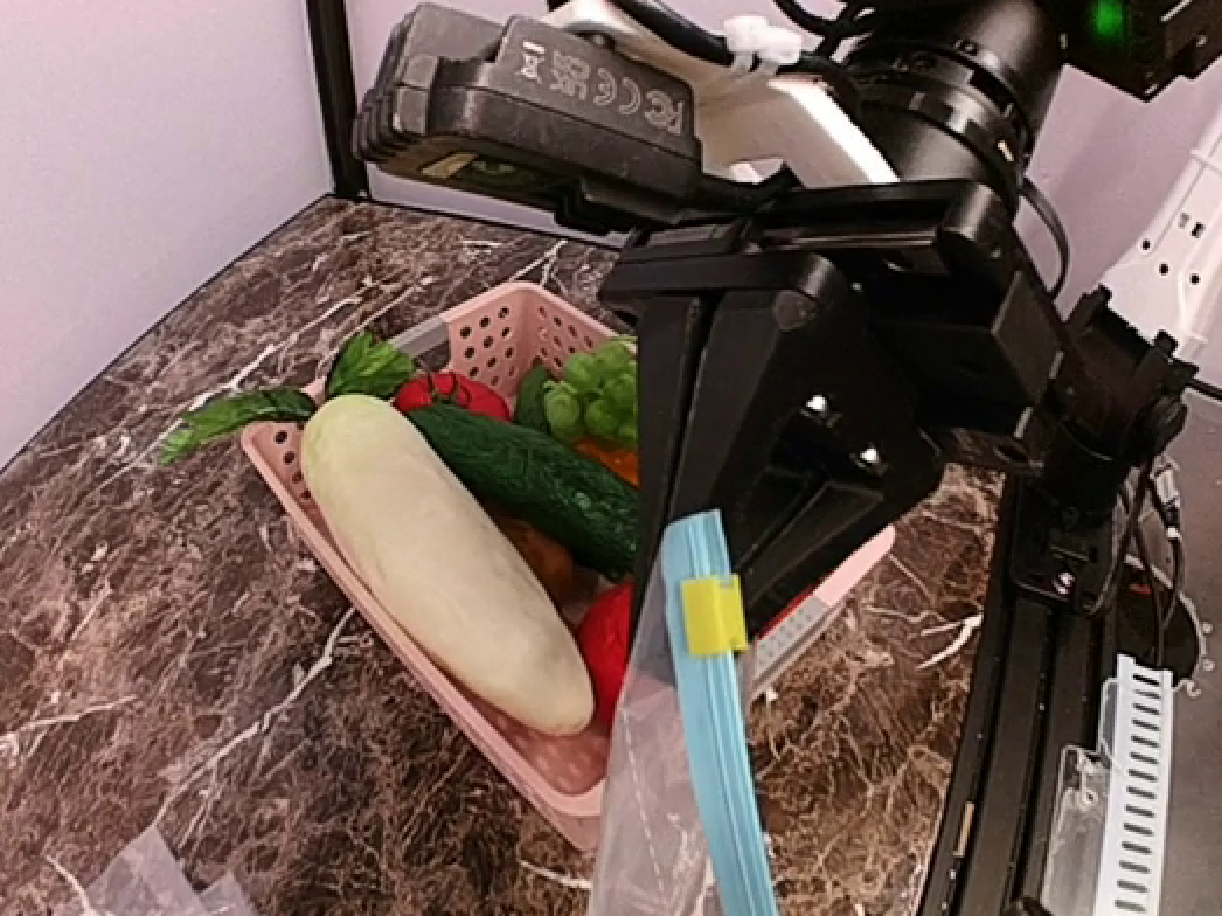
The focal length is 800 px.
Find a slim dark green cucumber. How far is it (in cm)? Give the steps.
Location: (515, 466)
Edge pixels: (509, 511), (553, 439)
Size in the image = sqrt((553 - 509)^2 + (511 - 439)^2) = 84 px
True size: about 4.1 cm
Distance = focal length * true size / size in the image = 800 * 4.1 / 84 = 39.0 cm
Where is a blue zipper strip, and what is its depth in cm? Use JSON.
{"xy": [697, 552], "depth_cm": 14.9}
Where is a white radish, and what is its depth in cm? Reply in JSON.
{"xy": [431, 557], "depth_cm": 31.4}
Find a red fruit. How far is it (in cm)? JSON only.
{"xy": [442, 384], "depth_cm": 43.9}
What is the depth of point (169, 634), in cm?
38.8
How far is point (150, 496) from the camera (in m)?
0.451
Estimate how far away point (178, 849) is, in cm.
31.2
